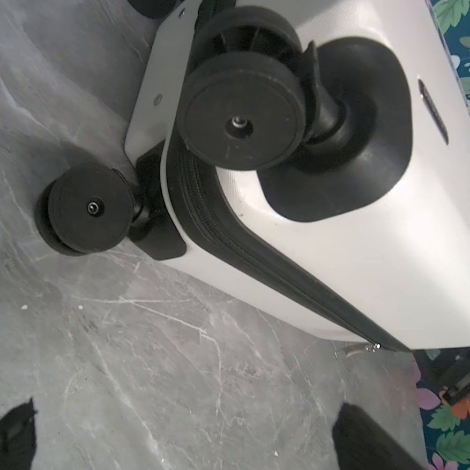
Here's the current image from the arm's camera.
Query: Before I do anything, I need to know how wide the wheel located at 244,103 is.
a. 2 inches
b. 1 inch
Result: a
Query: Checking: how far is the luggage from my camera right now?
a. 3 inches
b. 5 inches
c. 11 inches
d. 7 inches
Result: d
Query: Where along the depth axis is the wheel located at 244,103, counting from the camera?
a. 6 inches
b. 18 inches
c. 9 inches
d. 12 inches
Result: a
